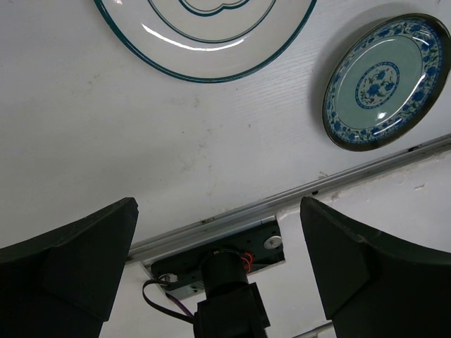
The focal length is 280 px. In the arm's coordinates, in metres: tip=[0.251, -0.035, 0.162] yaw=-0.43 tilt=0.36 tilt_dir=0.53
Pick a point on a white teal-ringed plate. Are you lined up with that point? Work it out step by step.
White teal-ringed plate: pixel (208, 41)
Spot straight below the gripper: (188, 105)
Error right in the image ≈ 0.022 m
Error up in the image ≈ 0.057 m
Image right, in the arm's axes = (cos(yaw), sin(yaw)) = (cos(-0.43), sin(-0.43)) = (0.909, -0.417)
Image up, in the arm's axes = (-sin(yaw), cos(yaw)) = (0.417, 0.909)
Move = error right × image right + error up × image up = 0.022 × (0.909, -0.417) + 0.057 × (0.417, 0.909) = (0.044, 0.043) m
Goal = tip + move = (0.251, -0.035) + (0.044, 0.043) = (0.295, 0.008) m
Distance to move = √(0.044² + 0.043²) = 0.062 m
Lined up (within 0.02 m)? 0.062 ≥ 0.02, so no
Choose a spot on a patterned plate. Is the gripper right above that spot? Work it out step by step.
Patterned plate: pixel (389, 80)
Spot straight below the gripper: (188, 105)
Error right in the image ≈ 0.224 m
Error up in the image ≈ 0.009 m
Image right, in the arm's axes = (cos(yaw), sin(yaw)) = (cos(-0.43), sin(-0.43)) = (0.909, -0.417)
Image up, in the arm's axes = (-sin(yaw), cos(yaw)) = (0.417, 0.909)
Move = error right × image right + error up × image up = 0.224 × (0.909, -0.417) + 0.009 × (0.417, 0.909) = (0.207, -0.085) m
Goal = tip + move = (0.251, -0.035) + (0.207, -0.085) = (0.458, -0.120) m
Distance to move = √(0.207² + (-0.085)²) = 0.224 m
Lined up (within 0.02 m)? 0.224 ≥ 0.02, so no
